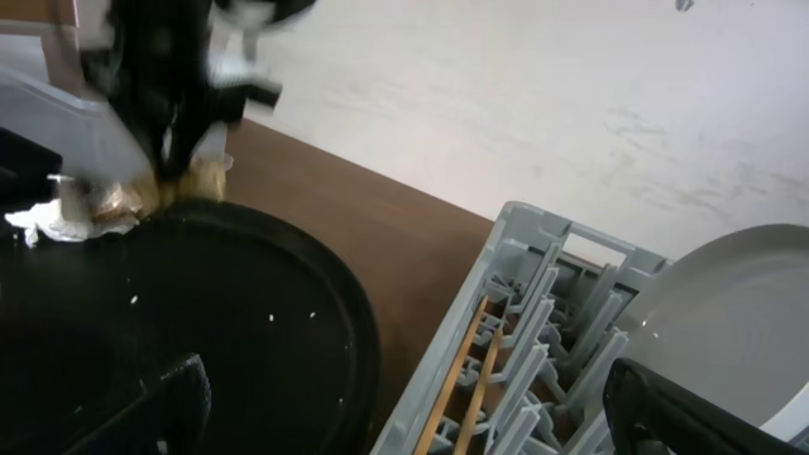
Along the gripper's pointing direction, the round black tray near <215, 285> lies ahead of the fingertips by 22.8 centimeters.
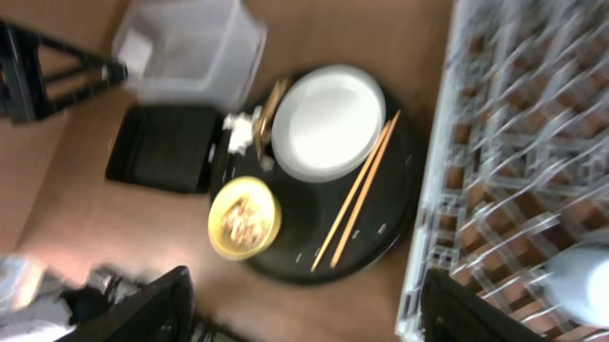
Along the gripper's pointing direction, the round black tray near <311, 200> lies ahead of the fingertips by 35.1 centimeters.
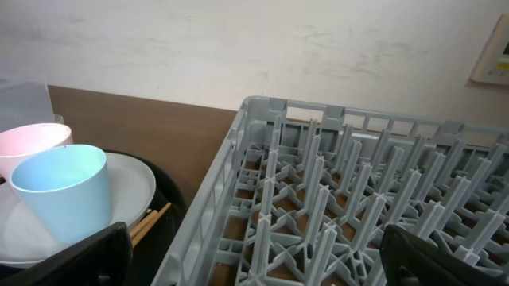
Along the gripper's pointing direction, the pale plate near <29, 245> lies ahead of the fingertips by 12.6 centimeters.
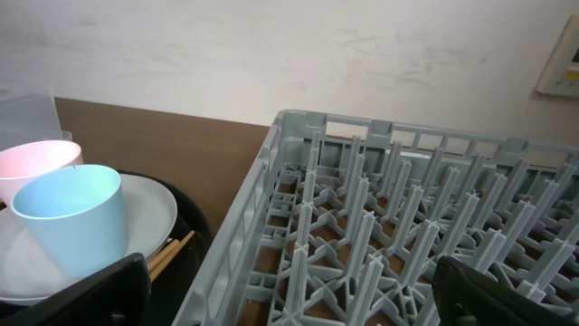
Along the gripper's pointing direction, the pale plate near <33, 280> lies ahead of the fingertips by 12.5 centimeters.
